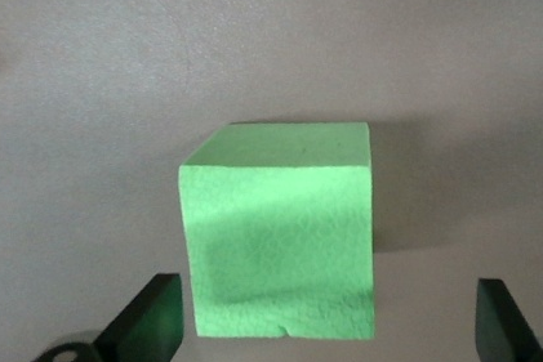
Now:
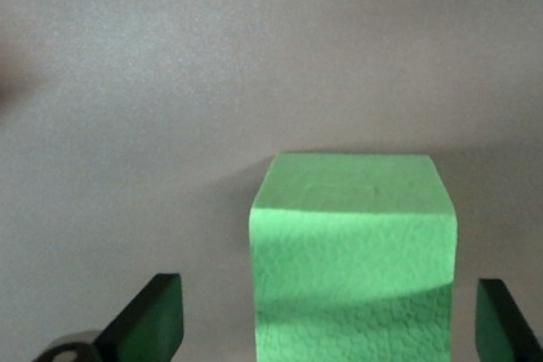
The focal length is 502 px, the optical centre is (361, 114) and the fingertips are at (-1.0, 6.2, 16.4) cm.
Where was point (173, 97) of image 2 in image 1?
[125, 74]
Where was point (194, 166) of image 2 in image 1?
[147, 140]
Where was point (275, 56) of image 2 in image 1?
[221, 35]
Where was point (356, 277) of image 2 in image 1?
[280, 228]
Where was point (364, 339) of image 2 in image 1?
[292, 287]
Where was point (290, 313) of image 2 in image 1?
[222, 264]
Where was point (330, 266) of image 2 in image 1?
[255, 217]
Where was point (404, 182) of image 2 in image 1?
[333, 143]
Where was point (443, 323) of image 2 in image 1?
[366, 271]
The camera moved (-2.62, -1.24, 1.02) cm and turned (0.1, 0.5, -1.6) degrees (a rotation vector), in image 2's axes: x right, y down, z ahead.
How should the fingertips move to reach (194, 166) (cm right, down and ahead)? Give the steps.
Match in image 1: (147, 140)
Lens distortion: small
Corrected for the turn = (147, 140) rotated by (-0.1, -0.5, 1.6) degrees = (141, 135)
Shift in x = 141 - 194 = -53 px
Pixels from centre = 141 - 361 = -220 px
Depth = (focal length × move right - pixels from centre × move ahead) / shift = (502 × (-2.62) - (-220) × 1.02) / (-53) = (-1315.24 - (-224.4)) / (-53) = -1090.84 / (-53) = 20.6 cm
Right of the camera = (x - centre x) × depth / focal length = (194 - 361) × 20.6 / 502 = -6.9 cm
Down from the camera = (y - centre y) × depth / focal length = (166 - 114) × 20.6 / 502 = 2.1 cm
From the fingertips = (right, down, depth) - fingertips = (-6.9, 2.1, 20.6) - (-1.0, 6.2, 16.4) = (-5.9, -4.1, 4.2) cm
Between the fingers? no
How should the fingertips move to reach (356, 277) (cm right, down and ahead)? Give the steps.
Match in image 1: (280, 228)
Lens distortion: small
Corrected for the turn = (280, 228) rotated by (-0.1, -0.5, 1.6) degrees = (272, 227)
Shift in x = 272 - 356 = -84 px
Pixels from centre = 272 - 361 = -89 px
Depth = (focal length × move right - pixels from centre × move ahead) / shift = (502 × (-2.62) - (-89) × 1.02) / (-84) = (-1315.24 - (-90.78)) / (-84) = -1224.46 / (-84) = 14.6 cm
Right of the camera = (x - centre x) × depth / focal length = (356 - 361) × 14.6 / 502 = -0.1 cm
Down from the camera = (y - centre y) × depth / focal length = (277 - 114) × 14.6 / 502 = 4.7 cm
From the fingertips = (right, down, depth) - fingertips = (-0.1, 4.7, 14.6) - (-1.0, 6.2, 16.4) = (0.9, -1.5, -1.8) cm
Between the fingers? maybe
